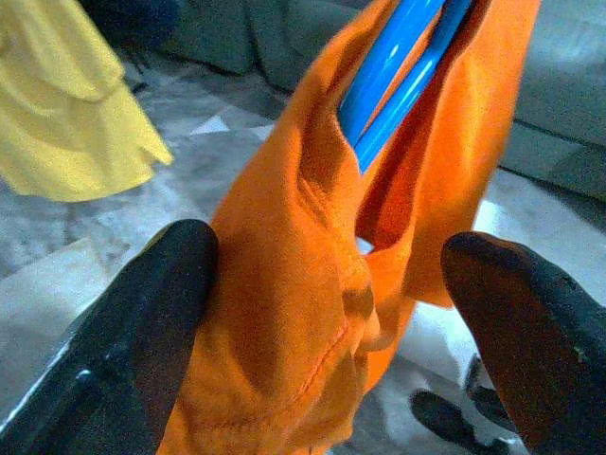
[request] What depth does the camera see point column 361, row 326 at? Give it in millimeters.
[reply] around 92 millimeters
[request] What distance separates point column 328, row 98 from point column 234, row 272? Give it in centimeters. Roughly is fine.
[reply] around 5 centimeters
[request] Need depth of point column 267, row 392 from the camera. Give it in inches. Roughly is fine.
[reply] around 3 inches
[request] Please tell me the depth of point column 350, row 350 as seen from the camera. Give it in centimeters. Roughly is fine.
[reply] around 9 centimeters
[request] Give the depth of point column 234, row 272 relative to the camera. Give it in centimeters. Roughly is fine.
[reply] around 9 centimeters
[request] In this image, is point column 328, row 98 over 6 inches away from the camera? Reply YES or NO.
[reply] NO
